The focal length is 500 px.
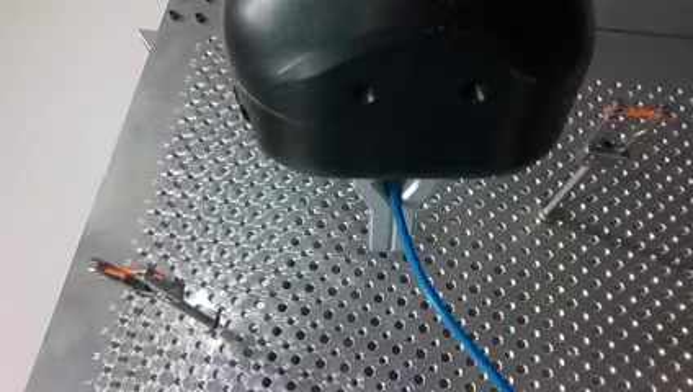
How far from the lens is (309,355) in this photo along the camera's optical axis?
1.324 feet

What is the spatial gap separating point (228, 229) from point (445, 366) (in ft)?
0.716

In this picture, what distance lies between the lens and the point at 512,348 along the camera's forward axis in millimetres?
400

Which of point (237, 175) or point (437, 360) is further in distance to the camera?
point (237, 175)

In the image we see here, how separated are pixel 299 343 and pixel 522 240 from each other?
211mm

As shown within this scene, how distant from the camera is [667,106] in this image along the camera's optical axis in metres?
0.491

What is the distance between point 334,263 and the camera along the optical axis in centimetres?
43.1

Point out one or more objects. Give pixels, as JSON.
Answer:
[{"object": "housing", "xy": [409, 80]}]

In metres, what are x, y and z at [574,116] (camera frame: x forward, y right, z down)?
(0.492, 0.219, -0.093)

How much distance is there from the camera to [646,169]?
462 millimetres

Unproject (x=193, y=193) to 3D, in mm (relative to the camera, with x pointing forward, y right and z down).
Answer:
(455, -145, -16)

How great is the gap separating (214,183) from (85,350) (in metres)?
0.174

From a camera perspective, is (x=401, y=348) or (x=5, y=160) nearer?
(x=401, y=348)

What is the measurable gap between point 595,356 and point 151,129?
1.471 ft

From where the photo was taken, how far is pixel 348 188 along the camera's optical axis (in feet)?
1.504

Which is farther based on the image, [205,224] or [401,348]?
[205,224]

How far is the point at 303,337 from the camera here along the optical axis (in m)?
0.413

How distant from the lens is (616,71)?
20.18 inches
